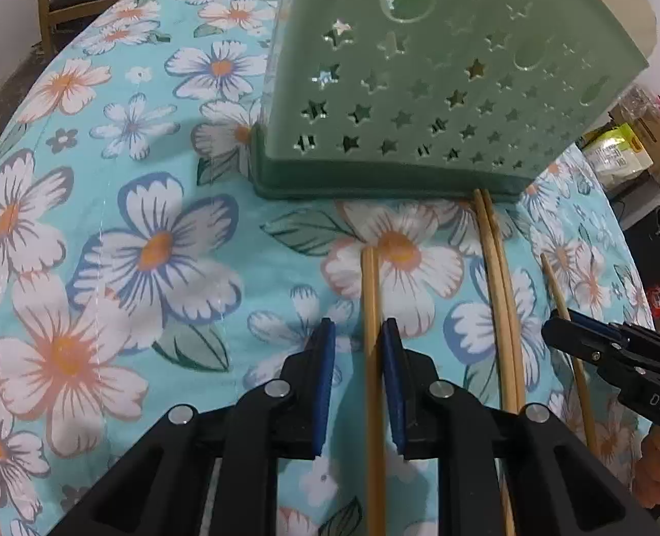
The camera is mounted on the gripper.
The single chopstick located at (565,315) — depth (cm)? About 14.8cm.
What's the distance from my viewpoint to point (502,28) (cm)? About 7.1cm.
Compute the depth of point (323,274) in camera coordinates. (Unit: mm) About 122mm.
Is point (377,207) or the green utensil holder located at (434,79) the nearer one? The green utensil holder located at (434,79).
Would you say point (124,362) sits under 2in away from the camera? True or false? False.
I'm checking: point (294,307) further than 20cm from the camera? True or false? False.
